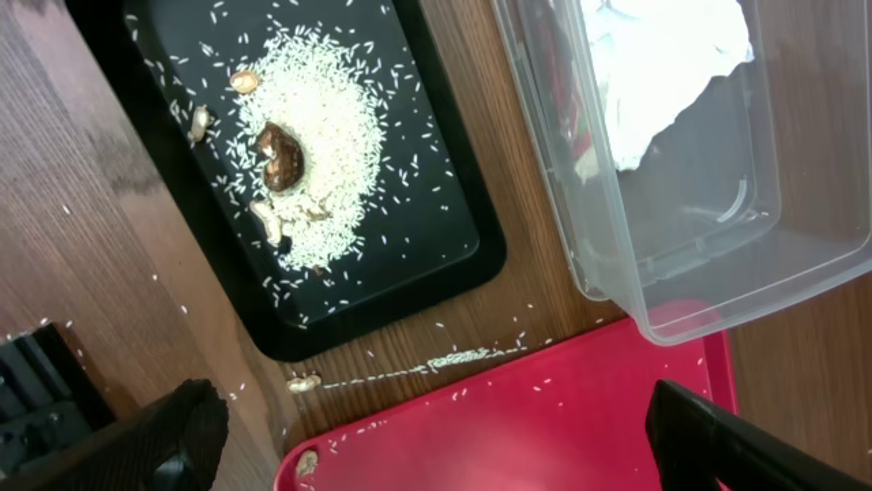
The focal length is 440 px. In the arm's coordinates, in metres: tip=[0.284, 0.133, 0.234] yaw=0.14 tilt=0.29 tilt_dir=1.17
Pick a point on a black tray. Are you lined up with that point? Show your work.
Black tray: pixel (409, 233)
Going straight down, the gripper lands at: (385, 222)
Error right in the image ≈ 0.018 m
Error up in the image ≈ -0.010 m
Image right, in the arm's axes = (cos(yaw), sin(yaw)) = (cos(0.14), sin(0.14)) = (0.990, 0.140)
Image up, in the arm's axes = (-sin(yaw), cos(yaw)) = (-0.140, 0.990)
Move = error right * image right + error up * image up = 0.018 * (0.990, 0.140) + (-0.010) * (-0.140, 0.990) = (0.019, -0.007) m
New position = tip + move = (0.284, 0.133) + (0.019, -0.007) = (0.303, 0.126) m
Length of the move = sqrt(0.019^2 + (-0.007)^2) = 0.02025 m
Lined up (within 0.02 m)? 0.02025 >= 0.02, so no
